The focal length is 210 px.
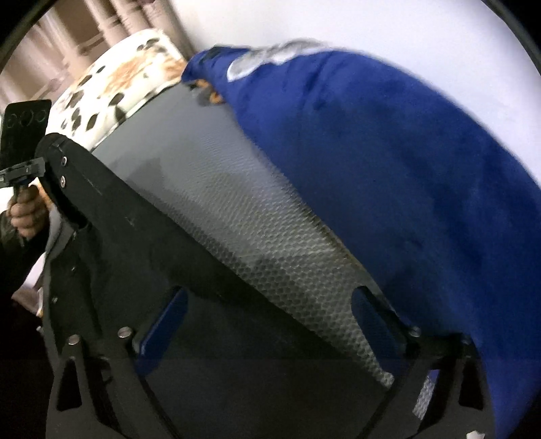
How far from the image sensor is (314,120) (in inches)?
3.85

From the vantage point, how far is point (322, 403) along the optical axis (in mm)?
101

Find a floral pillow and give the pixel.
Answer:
[112, 84]

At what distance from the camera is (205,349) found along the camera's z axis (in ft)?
0.467

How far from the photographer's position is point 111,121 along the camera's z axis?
1.197ft

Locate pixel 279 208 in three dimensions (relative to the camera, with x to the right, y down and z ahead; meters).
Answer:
(0.009, -0.018, 0.185)

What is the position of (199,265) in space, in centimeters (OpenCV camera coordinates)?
(-6.2, 3.3, 17.4)

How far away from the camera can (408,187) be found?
0.071m

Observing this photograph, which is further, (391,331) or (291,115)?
(291,115)

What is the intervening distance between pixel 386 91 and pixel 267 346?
17.4 cm

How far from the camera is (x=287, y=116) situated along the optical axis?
0.112 metres

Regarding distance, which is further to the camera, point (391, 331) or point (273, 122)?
point (273, 122)

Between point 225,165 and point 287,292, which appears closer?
point 287,292

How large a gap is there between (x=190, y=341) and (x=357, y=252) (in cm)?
14.6

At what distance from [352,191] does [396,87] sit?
0.059 m

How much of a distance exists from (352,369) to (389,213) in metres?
0.115

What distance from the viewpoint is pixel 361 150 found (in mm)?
84

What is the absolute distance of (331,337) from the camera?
132mm

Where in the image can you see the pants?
(112, 216)
